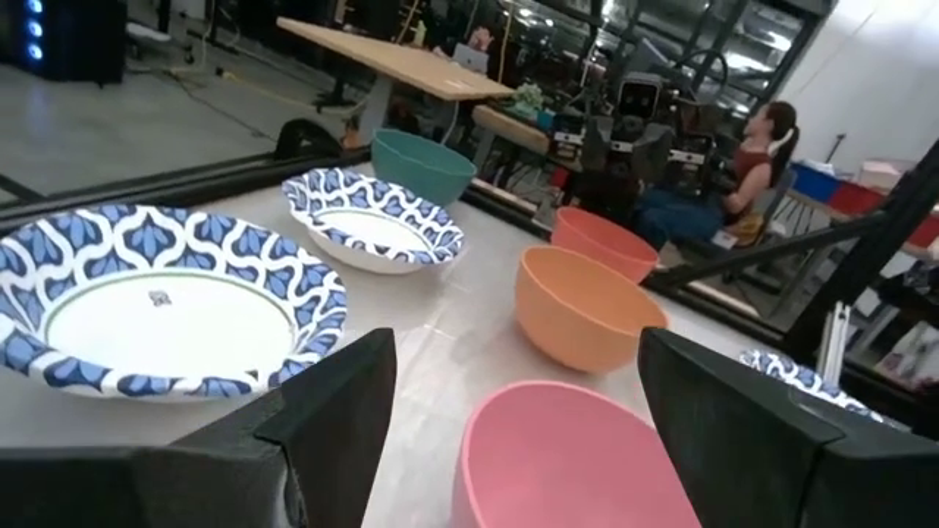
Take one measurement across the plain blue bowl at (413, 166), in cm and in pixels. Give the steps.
Actual size ≈ 13.1 cm
Edge pixels: (372, 143), (465, 187)
Size in the image = √((465 − 372)² + (187 − 143)²) = 103 px
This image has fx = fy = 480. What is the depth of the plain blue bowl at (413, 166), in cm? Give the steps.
Distance from the camera = focal length × actual size ÷ size in the image = 480 × 13.1 ÷ 103 = 61.0 cm
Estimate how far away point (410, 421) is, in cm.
32.3
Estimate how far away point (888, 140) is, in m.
2.855
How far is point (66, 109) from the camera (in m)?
2.080
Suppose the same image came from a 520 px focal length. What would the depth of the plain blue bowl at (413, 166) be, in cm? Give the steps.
Distance from the camera = focal length × actual size ÷ size in the image = 520 × 13.1 ÷ 103 = 66.1 cm
